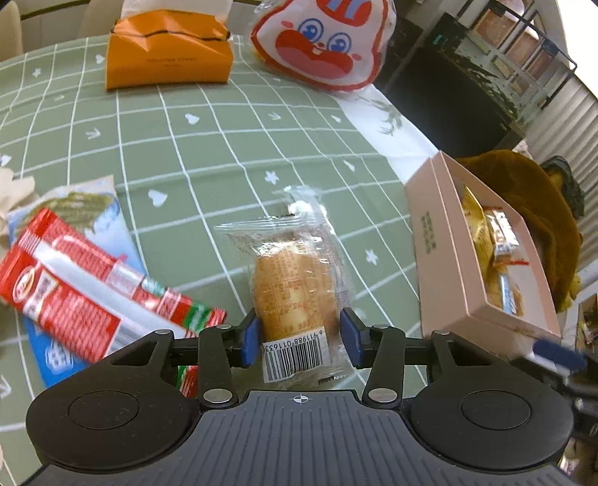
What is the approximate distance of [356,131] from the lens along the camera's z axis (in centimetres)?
36.1

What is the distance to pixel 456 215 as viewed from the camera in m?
0.226

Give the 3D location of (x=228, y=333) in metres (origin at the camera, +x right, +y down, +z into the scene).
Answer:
(-0.026, 0.032, 0.099)

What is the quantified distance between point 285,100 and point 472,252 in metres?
0.287

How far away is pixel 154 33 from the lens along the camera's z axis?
205 mm

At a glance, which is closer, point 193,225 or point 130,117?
point 193,225

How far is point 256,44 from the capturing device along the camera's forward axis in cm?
33.1

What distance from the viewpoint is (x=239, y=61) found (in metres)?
0.360

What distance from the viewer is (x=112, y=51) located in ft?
0.616

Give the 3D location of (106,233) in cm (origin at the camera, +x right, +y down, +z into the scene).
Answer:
(-11.7, -0.8, 14.1)

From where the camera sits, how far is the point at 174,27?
215 millimetres

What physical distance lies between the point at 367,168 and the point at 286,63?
8.32 inches

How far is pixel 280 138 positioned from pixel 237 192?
0.099 meters

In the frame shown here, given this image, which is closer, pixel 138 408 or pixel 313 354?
pixel 138 408

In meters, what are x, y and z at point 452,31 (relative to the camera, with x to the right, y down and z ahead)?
(1.169, -1.646, 1.404)

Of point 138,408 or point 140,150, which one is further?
point 140,150

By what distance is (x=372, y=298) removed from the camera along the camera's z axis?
0.218 meters

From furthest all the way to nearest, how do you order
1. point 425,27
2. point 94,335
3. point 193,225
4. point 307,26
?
point 425,27, point 307,26, point 193,225, point 94,335

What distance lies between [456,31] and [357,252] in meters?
2.327

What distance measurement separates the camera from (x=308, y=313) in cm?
13.3

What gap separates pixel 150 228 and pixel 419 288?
23.3 centimetres

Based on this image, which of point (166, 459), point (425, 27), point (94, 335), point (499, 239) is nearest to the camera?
point (166, 459)

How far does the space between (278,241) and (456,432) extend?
11.9 centimetres
